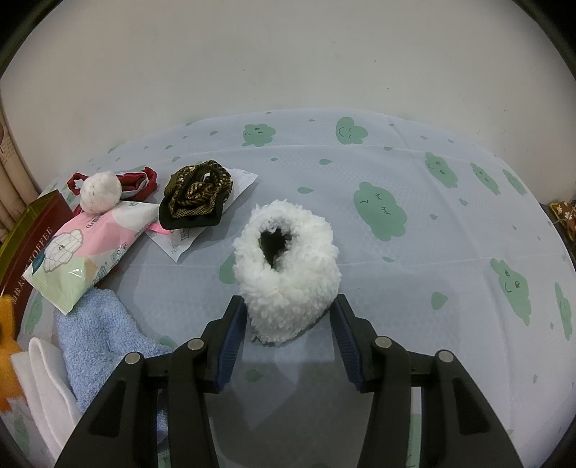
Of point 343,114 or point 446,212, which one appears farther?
point 343,114

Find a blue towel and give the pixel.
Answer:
(101, 331)

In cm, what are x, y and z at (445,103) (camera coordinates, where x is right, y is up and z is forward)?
(27.5, 24.3, 24.9)

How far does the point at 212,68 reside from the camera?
0.259 metres

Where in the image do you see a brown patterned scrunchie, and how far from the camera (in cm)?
[198,194], 14.9 cm

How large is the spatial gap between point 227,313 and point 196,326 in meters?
0.039

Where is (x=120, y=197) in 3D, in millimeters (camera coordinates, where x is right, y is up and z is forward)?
(-163, 45, 170)

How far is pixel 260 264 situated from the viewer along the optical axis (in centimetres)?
9.2

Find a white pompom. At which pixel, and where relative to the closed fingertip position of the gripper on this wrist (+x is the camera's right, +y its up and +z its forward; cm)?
(100, 191), offset (-15.3, 7.9, 0.0)

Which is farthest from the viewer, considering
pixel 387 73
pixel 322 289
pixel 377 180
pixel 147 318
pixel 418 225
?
pixel 387 73

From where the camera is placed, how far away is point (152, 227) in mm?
171

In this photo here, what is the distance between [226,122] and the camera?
1.021 ft

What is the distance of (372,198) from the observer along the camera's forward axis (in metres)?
0.181

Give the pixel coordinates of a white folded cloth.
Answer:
(43, 382)

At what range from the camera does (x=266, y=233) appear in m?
0.102

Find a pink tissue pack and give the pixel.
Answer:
(83, 256)

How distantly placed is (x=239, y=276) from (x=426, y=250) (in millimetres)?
135

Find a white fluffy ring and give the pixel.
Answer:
(286, 274)

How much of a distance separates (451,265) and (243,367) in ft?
0.518

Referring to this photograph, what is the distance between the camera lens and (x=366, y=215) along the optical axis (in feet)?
0.556

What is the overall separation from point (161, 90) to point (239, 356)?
0.428 m

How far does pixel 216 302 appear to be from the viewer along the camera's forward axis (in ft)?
0.427

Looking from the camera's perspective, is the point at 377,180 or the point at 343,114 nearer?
the point at 377,180
